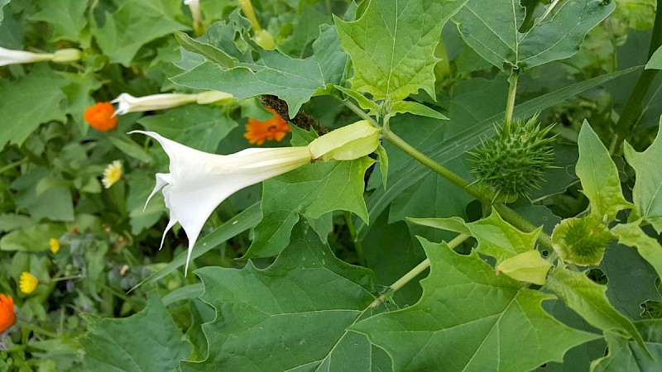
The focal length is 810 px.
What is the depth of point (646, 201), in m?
0.27
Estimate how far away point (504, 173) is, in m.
0.29
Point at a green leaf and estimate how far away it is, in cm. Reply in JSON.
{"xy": [467, 138], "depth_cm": 34.2}
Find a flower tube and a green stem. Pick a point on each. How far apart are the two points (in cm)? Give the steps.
Flower tube: pixel (241, 173), depth: about 27.9 cm
Green stem: pixel (467, 188), depth: about 30.1 cm
Gap across the image: about 8.2 cm
Depth gap = 30.1 - 27.9 = 2.2 cm
Distance = sqrt(gap across the image^2 + depth gap^2) = sqrt(8.2^2 + 2.2^2) = 8.5 cm
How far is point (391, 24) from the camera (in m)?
0.29
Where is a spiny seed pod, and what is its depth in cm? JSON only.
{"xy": [514, 158], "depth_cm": 29.2}
